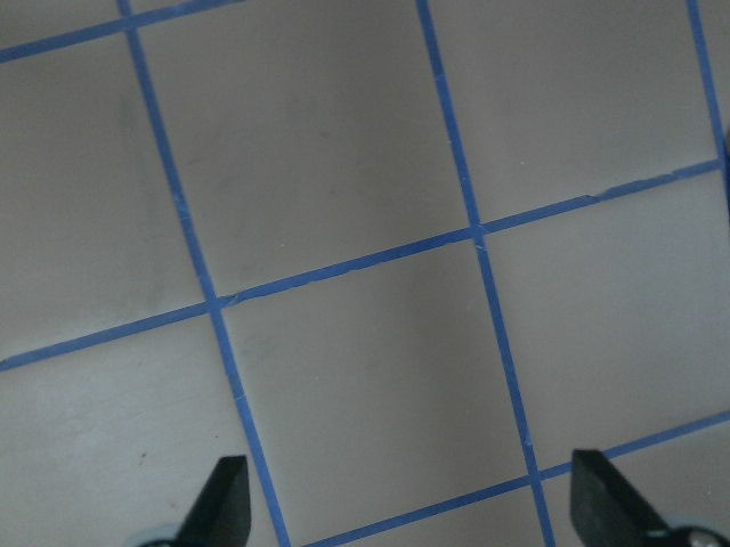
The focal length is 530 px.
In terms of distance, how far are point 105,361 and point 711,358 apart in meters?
0.56

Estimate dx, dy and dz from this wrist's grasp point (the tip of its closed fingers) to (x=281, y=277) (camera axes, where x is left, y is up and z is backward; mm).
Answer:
(86, 56, -299)

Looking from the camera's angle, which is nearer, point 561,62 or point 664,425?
point 561,62

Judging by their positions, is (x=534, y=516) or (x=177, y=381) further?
(x=534, y=516)

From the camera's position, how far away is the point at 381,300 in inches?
18.51

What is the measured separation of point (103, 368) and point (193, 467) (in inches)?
4.64

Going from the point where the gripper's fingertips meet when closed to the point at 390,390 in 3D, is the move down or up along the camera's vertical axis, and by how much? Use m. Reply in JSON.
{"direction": "down", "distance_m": 0.047}

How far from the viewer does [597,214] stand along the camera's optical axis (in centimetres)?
48.0

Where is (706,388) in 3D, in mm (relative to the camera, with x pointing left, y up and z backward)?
(-332, -110, -514)

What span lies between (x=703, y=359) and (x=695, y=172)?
17.9 cm

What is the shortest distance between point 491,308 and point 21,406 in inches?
16.43

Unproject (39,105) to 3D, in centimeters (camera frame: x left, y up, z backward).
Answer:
(26.1, 13.6, -42.2)

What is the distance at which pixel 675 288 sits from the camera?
0.50 m

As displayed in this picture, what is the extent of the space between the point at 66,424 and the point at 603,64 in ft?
1.85

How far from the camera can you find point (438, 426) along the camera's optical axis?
491 millimetres

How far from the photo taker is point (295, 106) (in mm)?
442

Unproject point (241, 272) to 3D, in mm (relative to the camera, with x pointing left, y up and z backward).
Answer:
(107, 2, -455)

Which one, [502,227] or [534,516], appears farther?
[534,516]

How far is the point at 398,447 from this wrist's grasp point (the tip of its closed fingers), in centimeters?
34.5

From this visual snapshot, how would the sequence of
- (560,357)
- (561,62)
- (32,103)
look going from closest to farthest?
(32,103), (561,62), (560,357)

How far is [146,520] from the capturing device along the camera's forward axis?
1.555 feet

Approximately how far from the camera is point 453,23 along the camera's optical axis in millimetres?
446

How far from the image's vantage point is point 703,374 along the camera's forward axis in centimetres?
51.1

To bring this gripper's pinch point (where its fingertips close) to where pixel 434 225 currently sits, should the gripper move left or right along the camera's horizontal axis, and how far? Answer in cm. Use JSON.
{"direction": "right", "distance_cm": 4.7}

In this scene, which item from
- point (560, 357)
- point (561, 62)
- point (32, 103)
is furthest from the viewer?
point (560, 357)

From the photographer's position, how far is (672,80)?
47.1 centimetres

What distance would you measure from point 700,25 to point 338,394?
462 mm
